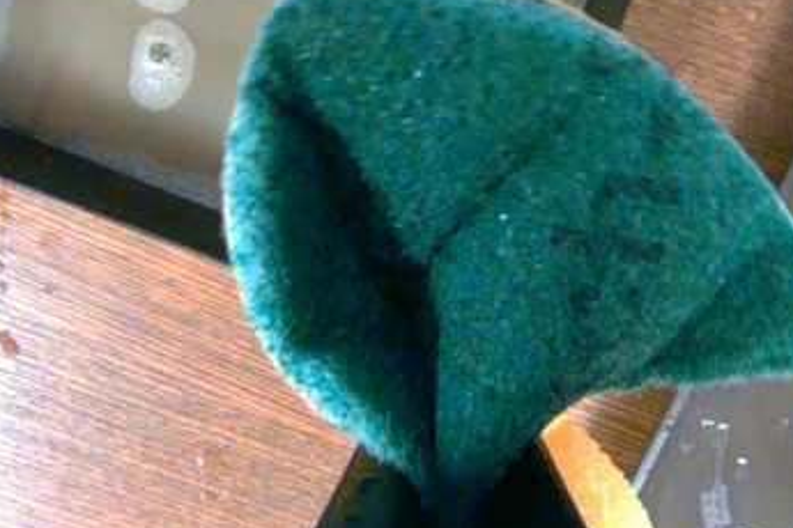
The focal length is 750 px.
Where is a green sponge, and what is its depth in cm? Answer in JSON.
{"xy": [516, 242], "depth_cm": 7.9}
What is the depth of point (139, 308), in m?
0.23
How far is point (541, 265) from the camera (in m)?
0.08
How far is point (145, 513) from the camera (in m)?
0.23
